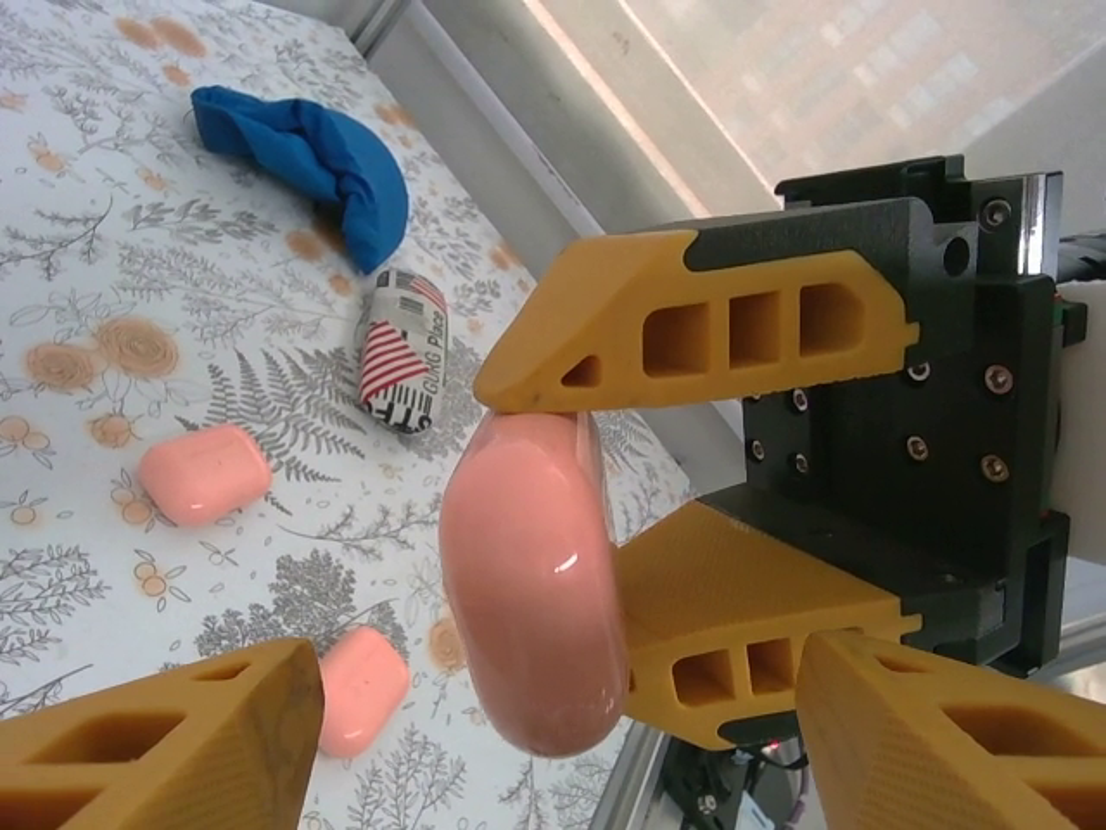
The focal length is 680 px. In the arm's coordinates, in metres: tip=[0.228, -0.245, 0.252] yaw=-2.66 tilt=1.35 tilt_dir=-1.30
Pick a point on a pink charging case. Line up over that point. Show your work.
Pink charging case: pixel (527, 590)
Where the gripper would land: (559, 668)
Error right in the image ≈ -0.017 m
Error up in the image ≈ -0.001 m
Image right, in the arm's axes = (cos(yaw), sin(yaw)) = (cos(-2.66), sin(-2.66)) = (-0.886, -0.463)
Image up, in the arm's axes = (-sin(yaw), cos(yaw)) = (0.463, -0.886)
Move = error right × image right + error up × image up = -0.017 × (-0.886, -0.463) + (-0.001) × (0.463, -0.886) = (0.015, 0.009) m
Goal = tip + move = (0.228, -0.245) + (0.015, 0.009) = (0.243, -0.236) m
Length of the move = √(0.015² + 0.009²) = 0.017 m
Lined up before the move (within 0.02 m)? 0.017 < 0.02, so yes
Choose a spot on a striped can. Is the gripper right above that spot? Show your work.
Striped can: pixel (401, 355)
Where the gripper would land: (559, 668)
Error right in the image ≈ 0.057 m (as if seen from straight overhead; perspective puts the point's pixel left of the landing spot)
Error up in the image ≈ 0.330 m
Image right, in the arm's axes = (cos(yaw), sin(yaw)) = (cos(-2.66), sin(-2.66)) = (-0.886, -0.463)
Image up, in the arm's axes = (-sin(yaw), cos(yaw)) = (0.463, -0.886)
Move = error right × image right + error up × image up = 0.057 × (-0.886, -0.463) + 0.330 × (0.463, -0.886) = (0.102, -0.319) m
Goal = tip + move = (0.228, -0.245) + (0.102, -0.319) = (0.330, -0.564) m
Length of the move = √(0.102² + (-0.319)²) = 0.335 m
Lined up (within 0.02 m)? 0.335 ≥ 0.02, so no
